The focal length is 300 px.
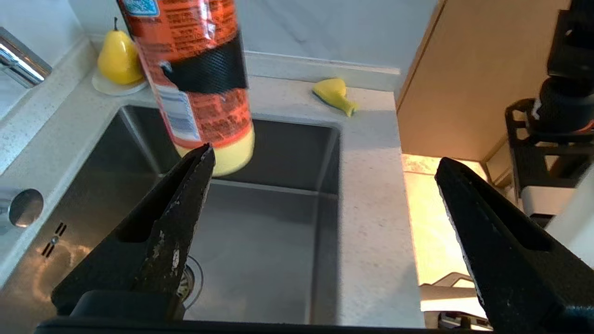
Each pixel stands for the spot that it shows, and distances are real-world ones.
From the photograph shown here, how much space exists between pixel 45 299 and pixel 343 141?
1.603 feet

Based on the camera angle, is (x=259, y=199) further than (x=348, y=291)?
Yes

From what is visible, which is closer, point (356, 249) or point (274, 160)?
point (356, 249)

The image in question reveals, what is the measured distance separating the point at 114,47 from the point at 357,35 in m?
0.40

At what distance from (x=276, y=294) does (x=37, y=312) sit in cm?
34.5

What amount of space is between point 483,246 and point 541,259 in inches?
0.66

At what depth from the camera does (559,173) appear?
1.668 feet

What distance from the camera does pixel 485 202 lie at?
0.10 metres

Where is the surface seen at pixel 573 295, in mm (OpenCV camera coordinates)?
(60, 27, 65)

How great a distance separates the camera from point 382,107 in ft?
1.84

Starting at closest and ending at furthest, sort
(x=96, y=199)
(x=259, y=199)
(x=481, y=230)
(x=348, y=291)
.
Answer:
1. (x=481, y=230)
2. (x=348, y=291)
3. (x=96, y=199)
4. (x=259, y=199)

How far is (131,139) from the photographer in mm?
572

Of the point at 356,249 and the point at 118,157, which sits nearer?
the point at 356,249

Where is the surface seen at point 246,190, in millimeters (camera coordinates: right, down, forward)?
(-115, 46, 688)

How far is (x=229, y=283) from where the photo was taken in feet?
1.84

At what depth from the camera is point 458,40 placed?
1175mm

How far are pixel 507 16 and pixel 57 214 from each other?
1423 millimetres

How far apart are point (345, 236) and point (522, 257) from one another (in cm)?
34.0

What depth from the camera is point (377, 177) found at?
0.47 meters

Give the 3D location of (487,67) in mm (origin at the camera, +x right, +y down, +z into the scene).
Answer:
(793, -427, 1239)

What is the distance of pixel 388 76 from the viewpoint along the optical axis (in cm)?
55.5

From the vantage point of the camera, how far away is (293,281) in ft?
1.87

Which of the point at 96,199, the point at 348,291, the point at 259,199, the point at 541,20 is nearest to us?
the point at 348,291
